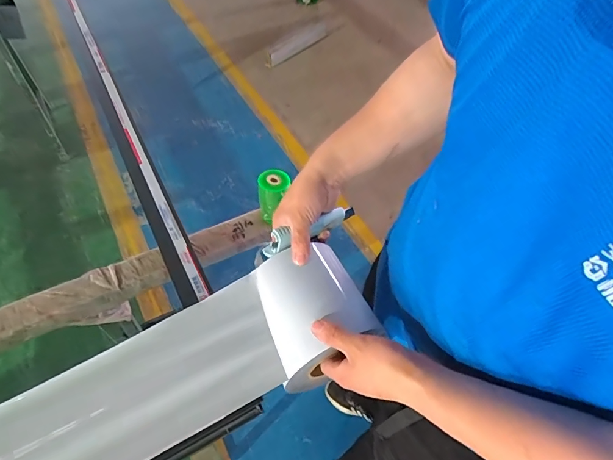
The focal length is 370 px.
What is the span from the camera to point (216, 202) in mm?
1963

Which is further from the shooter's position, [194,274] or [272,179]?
[272,179]

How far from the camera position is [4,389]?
4.509 feet

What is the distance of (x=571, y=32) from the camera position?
19.8cm

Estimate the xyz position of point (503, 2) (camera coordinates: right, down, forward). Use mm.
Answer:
(124, -143, 235)

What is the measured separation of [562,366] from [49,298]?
2.214 feet

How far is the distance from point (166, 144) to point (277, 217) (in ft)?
6.001

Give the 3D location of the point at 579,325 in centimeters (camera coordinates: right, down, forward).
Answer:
(17.3, 6.0, 23.6)

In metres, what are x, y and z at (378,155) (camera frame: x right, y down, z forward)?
(0.093, -0.097, 0.486)

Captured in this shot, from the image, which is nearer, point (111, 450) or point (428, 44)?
point (111, 450)

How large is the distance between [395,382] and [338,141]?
0.981 feet

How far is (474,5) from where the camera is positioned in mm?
261

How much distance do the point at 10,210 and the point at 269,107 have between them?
164.1 centimetres

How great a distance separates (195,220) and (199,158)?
464mm

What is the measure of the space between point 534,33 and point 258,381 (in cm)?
41.5

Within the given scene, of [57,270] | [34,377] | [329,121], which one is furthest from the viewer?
[329,121]

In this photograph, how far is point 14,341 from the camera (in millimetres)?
573

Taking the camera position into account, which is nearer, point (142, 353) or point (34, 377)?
point (142, 353)

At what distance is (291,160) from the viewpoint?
2.398 metres

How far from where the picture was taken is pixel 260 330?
47.3 centimetres

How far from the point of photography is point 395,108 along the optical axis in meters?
0.471

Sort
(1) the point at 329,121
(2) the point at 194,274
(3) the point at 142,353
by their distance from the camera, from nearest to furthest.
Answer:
(3) the point at 142,353, (2) the point at 194,274, (1) the point at 329,121

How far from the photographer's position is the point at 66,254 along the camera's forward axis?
6.066 ft
